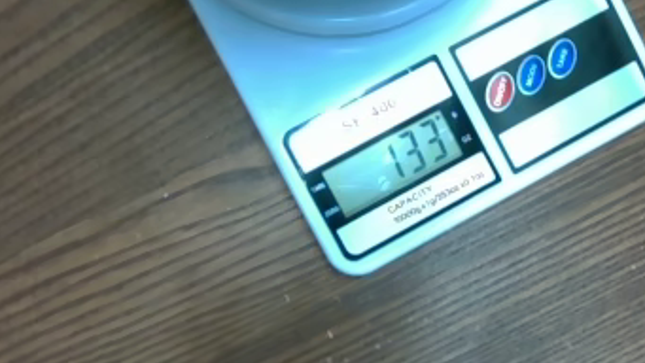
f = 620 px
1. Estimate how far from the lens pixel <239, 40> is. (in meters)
Along the camera's viewing axis, pixel <239, 40> is 0.241 m out.
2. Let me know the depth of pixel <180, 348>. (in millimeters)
Pixel <180, 348> has a depth from the camera of 252 mm.
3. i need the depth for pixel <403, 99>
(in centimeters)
The estimated depth of pixel <403, 99> from the camera is 23.5 cm.
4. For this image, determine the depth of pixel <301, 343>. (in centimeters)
Pixel <301, 343> sits 24.8 cm from the camera.
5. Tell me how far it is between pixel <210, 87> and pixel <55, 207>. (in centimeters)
The distance separating pixel <210, 87> and pixel <55, 207> is roughly 7.8 cm.
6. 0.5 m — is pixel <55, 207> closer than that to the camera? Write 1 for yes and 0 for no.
1
